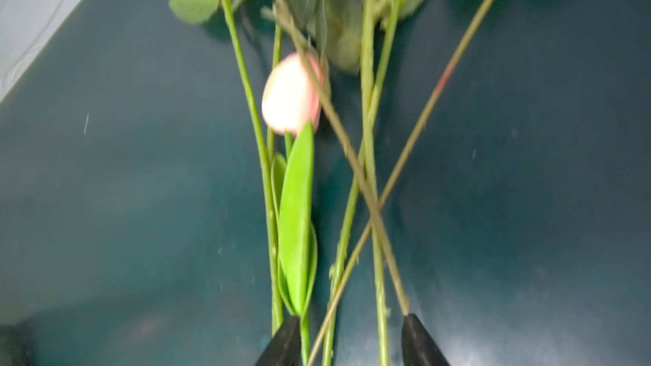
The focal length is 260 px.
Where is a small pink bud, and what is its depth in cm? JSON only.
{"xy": [291, 104], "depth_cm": 14.6}
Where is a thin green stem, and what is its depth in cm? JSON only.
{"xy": [253, 115], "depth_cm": 18.2}
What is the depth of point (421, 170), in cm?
14.6
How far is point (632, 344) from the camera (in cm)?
11.0
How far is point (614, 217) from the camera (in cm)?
11.4
